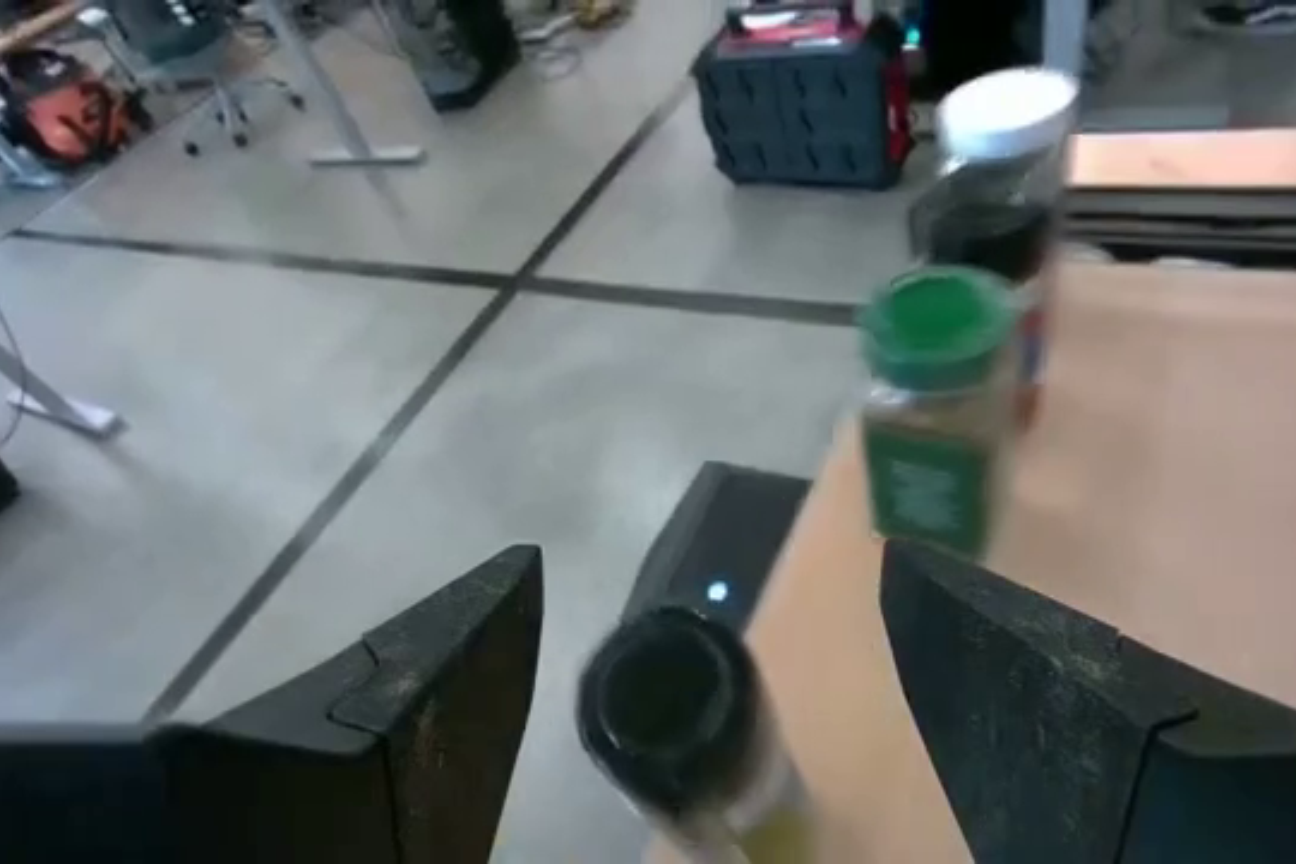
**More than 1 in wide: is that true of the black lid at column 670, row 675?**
yes

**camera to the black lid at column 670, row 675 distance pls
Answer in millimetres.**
about 172 mm

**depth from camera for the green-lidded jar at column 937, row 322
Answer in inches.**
about 9.0 in

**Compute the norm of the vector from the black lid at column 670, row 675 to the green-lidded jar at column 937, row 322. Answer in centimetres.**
about 13.1 cm

